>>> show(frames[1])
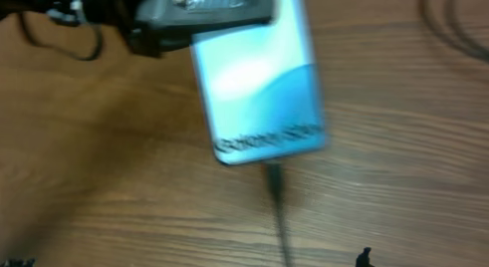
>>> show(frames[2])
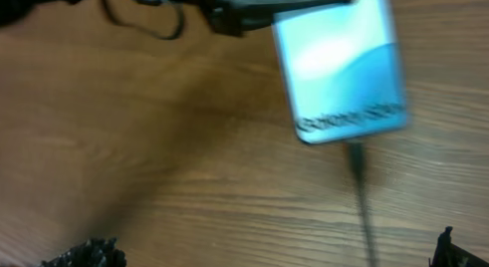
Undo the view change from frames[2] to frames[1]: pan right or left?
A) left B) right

A) left

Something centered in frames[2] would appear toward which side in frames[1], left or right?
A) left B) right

A) left

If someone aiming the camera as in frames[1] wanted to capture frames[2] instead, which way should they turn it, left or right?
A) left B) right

A) left

